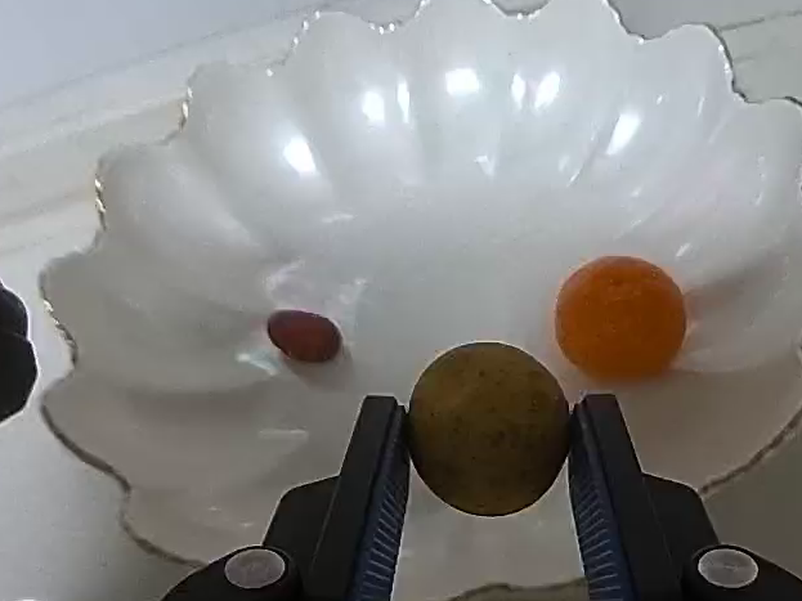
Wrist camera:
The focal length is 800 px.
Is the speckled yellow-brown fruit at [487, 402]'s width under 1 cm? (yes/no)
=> No.
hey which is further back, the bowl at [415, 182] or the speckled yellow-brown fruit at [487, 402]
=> The bowl.
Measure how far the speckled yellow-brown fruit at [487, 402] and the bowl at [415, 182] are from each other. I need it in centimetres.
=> Approximately 25.5 cm.
